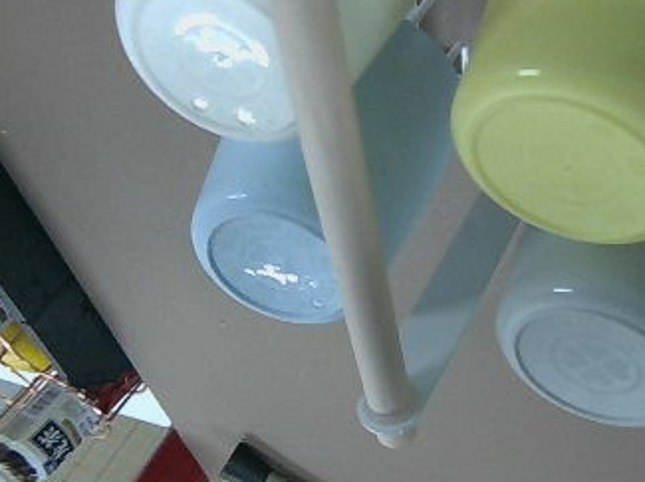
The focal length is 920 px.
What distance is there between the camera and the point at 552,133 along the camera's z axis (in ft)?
0.599

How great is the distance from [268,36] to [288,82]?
0.016 metres

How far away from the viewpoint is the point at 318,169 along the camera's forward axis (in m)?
0.203

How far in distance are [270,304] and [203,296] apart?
0.358 metres

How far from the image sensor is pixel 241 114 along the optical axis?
0.225 meters

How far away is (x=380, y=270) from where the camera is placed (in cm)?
22.8

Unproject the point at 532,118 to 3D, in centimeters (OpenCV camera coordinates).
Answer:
(4.2, -2.4, 18.1)

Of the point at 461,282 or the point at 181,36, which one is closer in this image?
the point at 181,36

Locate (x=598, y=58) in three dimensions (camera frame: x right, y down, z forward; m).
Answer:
(0.052, -0.034, 0.170)

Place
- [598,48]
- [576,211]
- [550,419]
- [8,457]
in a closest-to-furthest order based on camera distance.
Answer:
[598,48]
[576,211]
[550,419]
[8,457]

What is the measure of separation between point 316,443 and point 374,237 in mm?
513

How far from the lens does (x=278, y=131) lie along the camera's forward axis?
22.6 cm

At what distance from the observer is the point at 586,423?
523mm

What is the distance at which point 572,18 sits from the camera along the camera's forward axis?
17.6 centimetres

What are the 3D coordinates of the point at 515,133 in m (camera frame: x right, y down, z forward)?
(0.040, -0.022, 0.188)

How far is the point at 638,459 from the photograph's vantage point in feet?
1.715

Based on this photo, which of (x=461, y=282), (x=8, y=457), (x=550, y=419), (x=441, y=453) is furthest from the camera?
(x=8, y=457)

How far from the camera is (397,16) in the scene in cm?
23.4

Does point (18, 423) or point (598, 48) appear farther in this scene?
point (18, 423)

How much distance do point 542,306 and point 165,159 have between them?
14.06 inches

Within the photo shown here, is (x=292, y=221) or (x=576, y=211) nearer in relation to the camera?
(x=576, y=211)

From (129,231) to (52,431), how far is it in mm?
302

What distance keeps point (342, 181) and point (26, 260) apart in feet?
1.692
